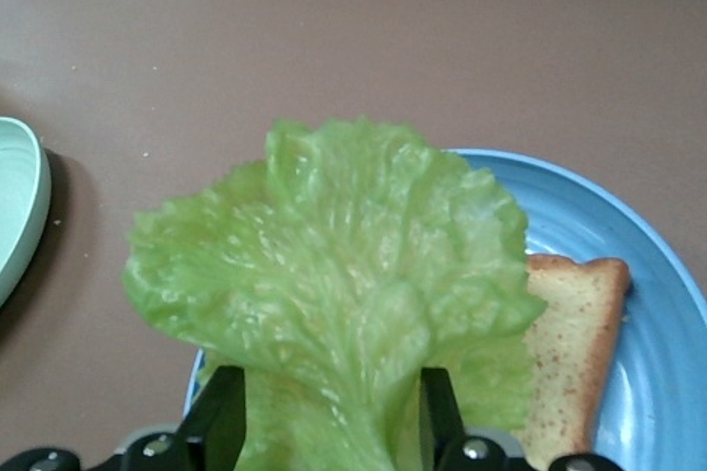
Would nudging the leaf at (337, 262) rightward in the camera's view give it more room from the slice at (572, 336)?
A) yes
B) no
Answer: B) no
If a gripper meant to grasp the rightmost of the slice at (572, 336) or the leaf at (337, 262) in the image slipped onto the other one, which did it end up grasping?
A) the leaf
B) the slice
Answer: A) the leaf
